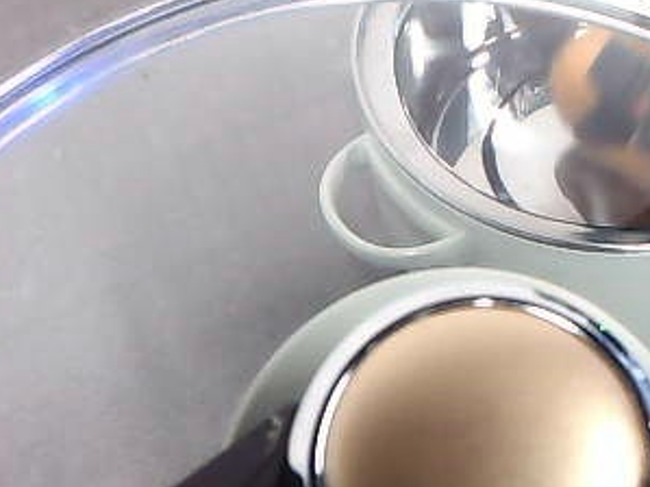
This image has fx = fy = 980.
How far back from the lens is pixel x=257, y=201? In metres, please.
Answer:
0.58 metres
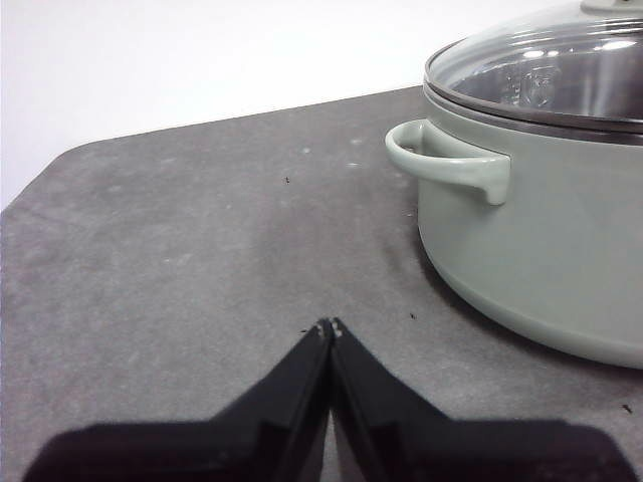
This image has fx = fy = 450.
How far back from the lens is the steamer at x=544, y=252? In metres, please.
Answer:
0.22 metres
